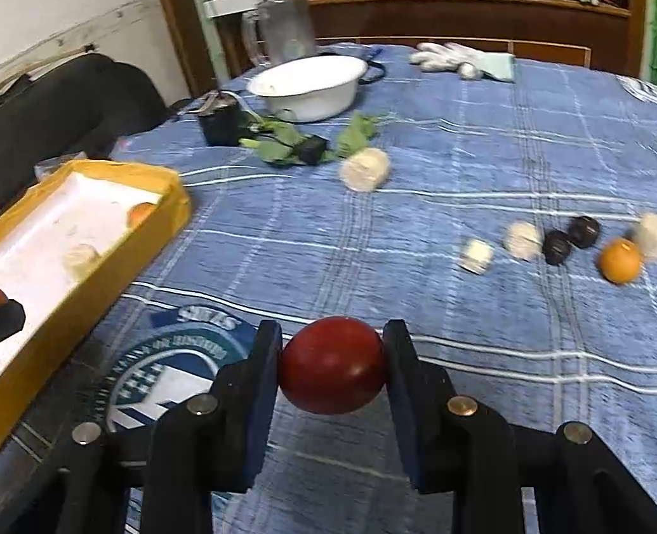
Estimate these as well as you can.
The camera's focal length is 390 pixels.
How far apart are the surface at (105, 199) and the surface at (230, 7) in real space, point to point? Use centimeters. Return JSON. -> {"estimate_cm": 86.3}
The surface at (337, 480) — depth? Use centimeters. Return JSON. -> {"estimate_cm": 17.5}
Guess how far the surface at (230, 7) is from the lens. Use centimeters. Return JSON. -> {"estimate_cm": 94.0}
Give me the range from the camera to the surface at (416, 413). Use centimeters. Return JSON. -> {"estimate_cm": 7.8}
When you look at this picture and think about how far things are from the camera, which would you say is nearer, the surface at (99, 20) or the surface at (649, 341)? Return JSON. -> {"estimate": "surface at (649, 341)"}
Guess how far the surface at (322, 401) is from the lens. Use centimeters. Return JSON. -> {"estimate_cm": 10.8}
